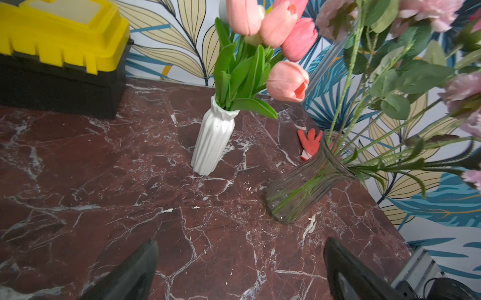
Tell me the along-axis distance from the gripper's tips to the white ribbed vase. Use m. Return JSON. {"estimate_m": 0.229}
left or right of the gripper, the white ribbed vase? Return JSON. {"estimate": "left"}
